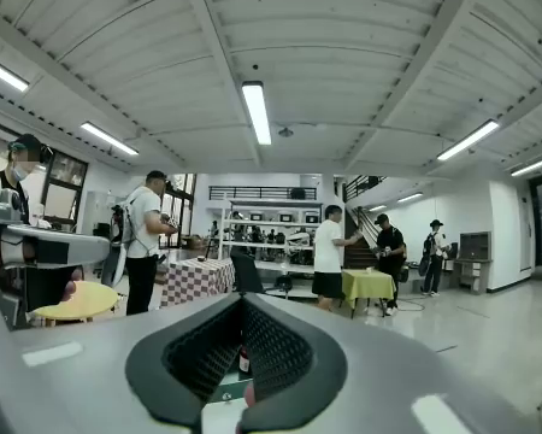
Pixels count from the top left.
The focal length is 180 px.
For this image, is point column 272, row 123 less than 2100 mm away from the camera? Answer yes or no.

No

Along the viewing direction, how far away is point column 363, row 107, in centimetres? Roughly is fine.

259 cm

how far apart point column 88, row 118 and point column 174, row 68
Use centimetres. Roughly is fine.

274 cm

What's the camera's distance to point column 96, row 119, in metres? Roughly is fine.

2.57 m

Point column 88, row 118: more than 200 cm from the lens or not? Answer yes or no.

Yes

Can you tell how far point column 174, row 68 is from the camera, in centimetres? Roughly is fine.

175 cm

